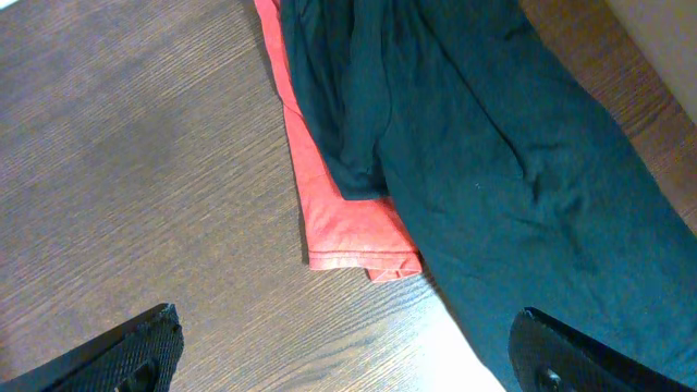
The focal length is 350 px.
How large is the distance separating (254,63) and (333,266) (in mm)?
195

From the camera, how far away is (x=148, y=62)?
0.316 m

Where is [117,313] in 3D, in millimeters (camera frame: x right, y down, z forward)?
(-192, 99, 294)

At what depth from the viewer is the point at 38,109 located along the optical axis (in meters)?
0.307

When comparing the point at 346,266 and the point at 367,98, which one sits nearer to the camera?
the point at 367,98

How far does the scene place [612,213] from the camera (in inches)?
11.62

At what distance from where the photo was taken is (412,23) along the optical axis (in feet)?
0.972

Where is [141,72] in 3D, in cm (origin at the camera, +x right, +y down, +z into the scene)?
(-18.4, -11.0, 31.5)

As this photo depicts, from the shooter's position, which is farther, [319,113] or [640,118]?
[640,118]

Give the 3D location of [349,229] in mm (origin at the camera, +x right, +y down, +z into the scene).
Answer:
(3, 29, 300)

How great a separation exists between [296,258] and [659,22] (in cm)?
39.7

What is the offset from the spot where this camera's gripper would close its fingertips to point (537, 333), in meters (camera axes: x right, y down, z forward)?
(0.045, -0.002, -0.012)

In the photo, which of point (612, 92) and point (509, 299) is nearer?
point (509, 299)

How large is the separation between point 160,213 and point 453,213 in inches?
9.76

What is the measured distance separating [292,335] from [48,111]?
29.0 centimetres

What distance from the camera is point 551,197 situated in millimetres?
291

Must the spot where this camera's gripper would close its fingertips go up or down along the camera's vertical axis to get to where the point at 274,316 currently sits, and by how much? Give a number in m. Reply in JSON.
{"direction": "down", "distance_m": 0.069}

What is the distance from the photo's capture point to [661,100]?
0.338 metres

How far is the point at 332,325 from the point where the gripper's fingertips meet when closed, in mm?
221

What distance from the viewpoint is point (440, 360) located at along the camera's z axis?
0.304 m

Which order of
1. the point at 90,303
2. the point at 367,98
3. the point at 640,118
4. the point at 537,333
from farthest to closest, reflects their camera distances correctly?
the point at 640,118 > the point at 90,303 > the point at 367,98 > the point at 537,333

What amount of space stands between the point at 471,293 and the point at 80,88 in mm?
384

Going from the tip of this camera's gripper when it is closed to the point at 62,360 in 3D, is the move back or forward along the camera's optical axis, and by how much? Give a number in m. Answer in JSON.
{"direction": "back", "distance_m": 0.032}

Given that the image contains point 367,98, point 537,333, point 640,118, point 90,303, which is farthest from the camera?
point 640,118

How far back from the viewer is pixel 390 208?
0.300 m

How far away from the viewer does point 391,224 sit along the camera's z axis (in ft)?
0.979

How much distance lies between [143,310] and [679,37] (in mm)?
530
